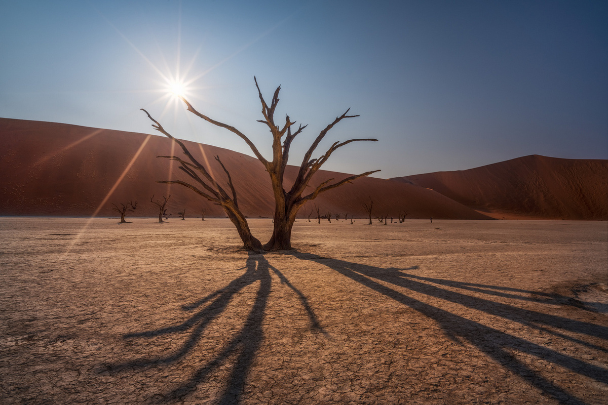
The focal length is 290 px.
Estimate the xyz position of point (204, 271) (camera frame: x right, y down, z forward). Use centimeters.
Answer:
(-189, 131, 563)

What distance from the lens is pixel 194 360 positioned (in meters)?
2.19

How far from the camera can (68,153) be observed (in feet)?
189

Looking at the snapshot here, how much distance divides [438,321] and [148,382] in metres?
2.66

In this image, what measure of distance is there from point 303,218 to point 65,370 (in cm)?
5747

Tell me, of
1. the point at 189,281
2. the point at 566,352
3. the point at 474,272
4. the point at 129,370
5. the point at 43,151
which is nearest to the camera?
the point at 129,370

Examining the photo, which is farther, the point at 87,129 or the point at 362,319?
the point at 87,129

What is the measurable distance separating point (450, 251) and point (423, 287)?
5371mm

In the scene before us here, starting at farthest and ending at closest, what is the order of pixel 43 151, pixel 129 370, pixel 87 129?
pixel 87 129
pixel 43 151
pixel 129 370

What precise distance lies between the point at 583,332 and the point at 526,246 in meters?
10.1

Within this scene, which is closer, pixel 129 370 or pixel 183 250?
pixel 129 370

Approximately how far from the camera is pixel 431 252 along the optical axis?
889cm

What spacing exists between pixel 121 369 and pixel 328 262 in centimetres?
505

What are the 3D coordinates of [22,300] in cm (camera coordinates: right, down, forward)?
(-344, 120, 361)

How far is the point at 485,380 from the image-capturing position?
6.44 ft

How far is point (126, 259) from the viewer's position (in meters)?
6.73

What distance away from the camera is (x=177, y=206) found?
52438mm

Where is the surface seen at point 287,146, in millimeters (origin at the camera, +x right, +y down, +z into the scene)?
(-499, -1713, 8945)

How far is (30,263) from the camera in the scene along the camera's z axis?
19.8 ft

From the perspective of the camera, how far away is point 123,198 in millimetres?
51031

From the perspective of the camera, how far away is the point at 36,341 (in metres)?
2.48

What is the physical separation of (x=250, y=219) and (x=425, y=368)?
144ft
